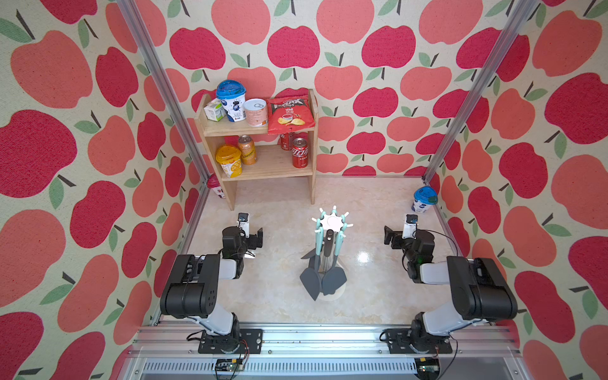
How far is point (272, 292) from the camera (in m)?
0.862
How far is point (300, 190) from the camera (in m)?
1.175
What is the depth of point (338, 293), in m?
0.847
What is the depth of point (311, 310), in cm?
82.0
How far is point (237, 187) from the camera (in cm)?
120.2
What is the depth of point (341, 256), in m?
0.954
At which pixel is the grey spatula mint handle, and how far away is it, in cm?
(336, 278), 77.4 cm
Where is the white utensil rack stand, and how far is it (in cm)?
(330, 232), 54.6 cm
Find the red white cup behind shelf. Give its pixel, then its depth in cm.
(213, 183), 107.0 cm
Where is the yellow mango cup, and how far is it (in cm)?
(231, 165), 88.0 cm
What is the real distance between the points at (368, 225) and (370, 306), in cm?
34.2
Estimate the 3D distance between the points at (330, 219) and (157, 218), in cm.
67.3
